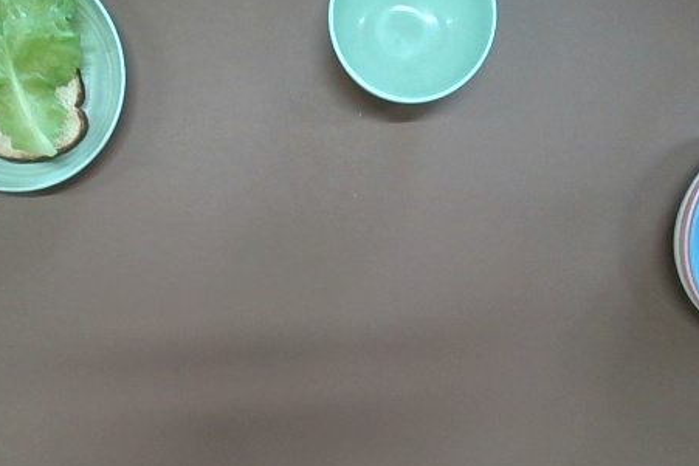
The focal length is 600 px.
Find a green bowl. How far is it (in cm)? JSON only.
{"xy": [413, 6], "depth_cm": 51.1}
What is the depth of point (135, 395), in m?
0.572
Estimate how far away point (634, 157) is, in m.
0.543
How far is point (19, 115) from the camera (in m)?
0.496
